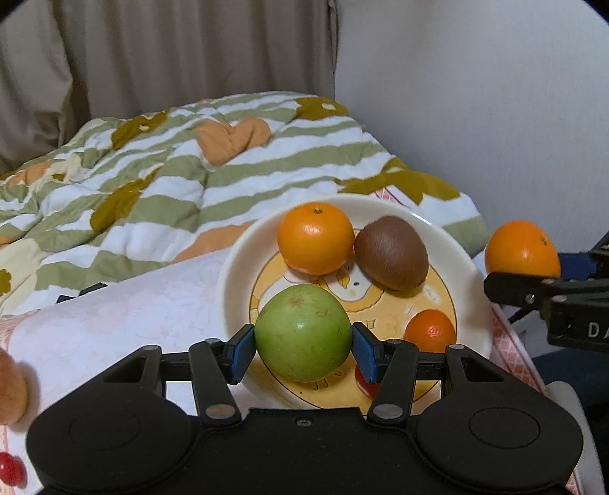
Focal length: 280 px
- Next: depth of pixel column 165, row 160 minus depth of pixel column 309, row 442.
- 58.3 cm.
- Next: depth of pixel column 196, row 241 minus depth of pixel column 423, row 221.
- 23.9 cm.
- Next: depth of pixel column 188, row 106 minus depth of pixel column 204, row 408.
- 82.8 cm.
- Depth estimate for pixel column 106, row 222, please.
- 50.6 cm.
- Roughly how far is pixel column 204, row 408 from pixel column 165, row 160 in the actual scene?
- 73.1 cm.
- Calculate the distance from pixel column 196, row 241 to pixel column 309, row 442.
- 46.8 cm.
